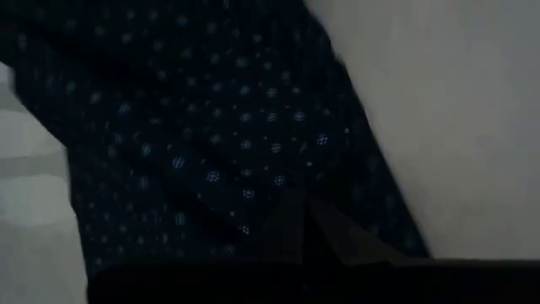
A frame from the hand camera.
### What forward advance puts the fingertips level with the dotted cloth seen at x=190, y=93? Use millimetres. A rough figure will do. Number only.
75

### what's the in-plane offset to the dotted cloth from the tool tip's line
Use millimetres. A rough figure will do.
left by 60, then up by 31

